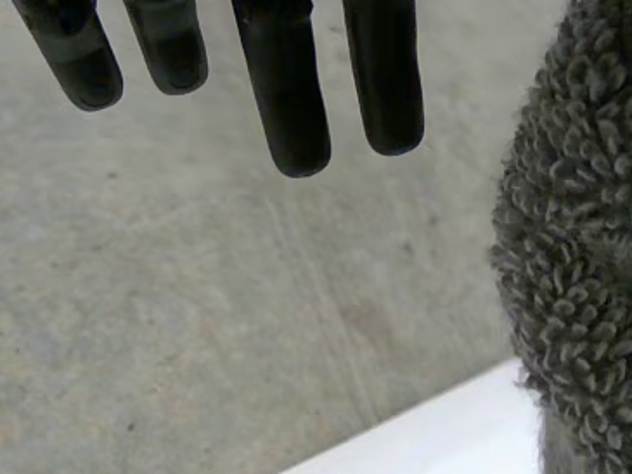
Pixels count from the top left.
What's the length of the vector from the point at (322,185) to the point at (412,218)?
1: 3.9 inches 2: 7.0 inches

1

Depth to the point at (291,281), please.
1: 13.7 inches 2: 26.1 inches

2

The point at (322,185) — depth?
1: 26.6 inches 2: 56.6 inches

1

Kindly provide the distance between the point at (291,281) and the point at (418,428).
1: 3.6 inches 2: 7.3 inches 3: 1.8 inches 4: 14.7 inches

2

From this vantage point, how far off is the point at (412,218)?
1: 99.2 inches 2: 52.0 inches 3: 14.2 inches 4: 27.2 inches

4

